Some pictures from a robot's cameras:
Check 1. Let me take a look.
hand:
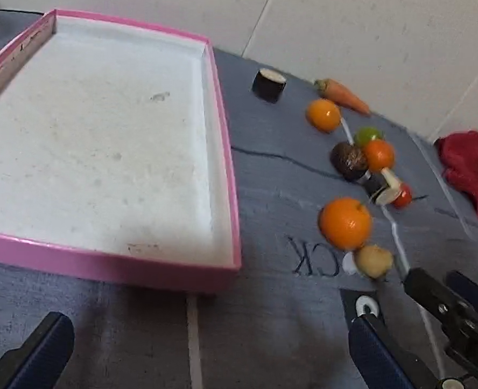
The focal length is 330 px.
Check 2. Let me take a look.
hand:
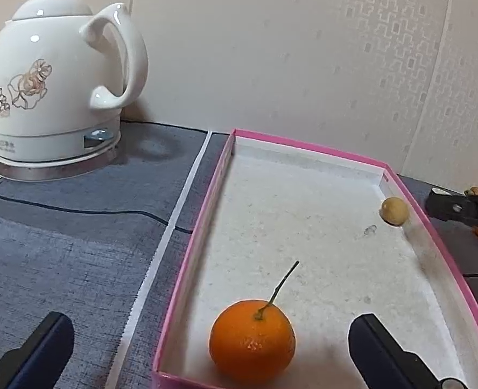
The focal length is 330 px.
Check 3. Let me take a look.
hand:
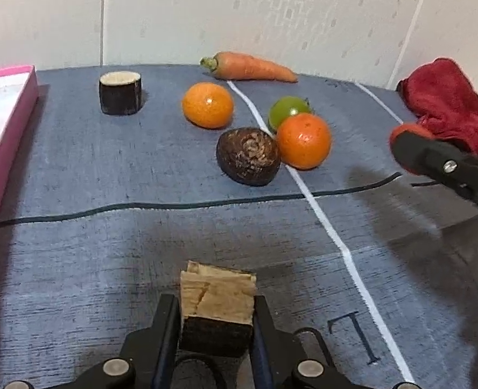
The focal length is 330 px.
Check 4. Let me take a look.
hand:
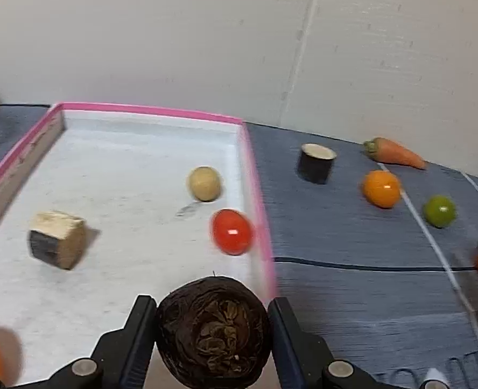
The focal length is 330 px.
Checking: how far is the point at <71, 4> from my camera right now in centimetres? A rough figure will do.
The point at <71, 4> sits about 27 cm away.
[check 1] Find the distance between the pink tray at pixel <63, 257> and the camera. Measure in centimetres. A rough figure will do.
13 cm, roughly.
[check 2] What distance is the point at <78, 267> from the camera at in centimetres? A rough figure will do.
About 18 cm from the camera.
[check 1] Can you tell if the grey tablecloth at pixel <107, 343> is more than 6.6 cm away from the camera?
yep
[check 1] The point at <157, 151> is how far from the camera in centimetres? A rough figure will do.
About 23 cm.
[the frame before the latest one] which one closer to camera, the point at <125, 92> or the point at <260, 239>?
Looks like the point at <260, 239>.
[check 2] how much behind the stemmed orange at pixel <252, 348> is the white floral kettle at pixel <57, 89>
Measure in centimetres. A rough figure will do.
I'd say 11 cm.
